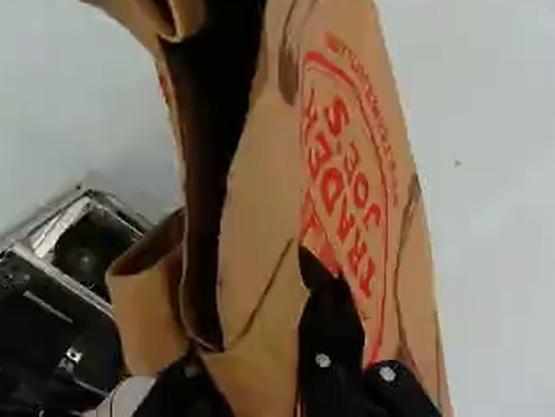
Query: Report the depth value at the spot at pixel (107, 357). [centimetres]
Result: about 47.3 centimetres
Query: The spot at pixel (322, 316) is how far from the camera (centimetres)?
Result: about 14.2 centimetres
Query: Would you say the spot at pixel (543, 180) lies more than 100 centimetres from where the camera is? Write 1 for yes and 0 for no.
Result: 0
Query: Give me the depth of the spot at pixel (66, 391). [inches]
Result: about 18.5 inches
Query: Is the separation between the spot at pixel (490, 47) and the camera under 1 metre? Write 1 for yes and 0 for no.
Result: 1
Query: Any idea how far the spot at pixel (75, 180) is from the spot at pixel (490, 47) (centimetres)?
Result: about 72.9 centimetres
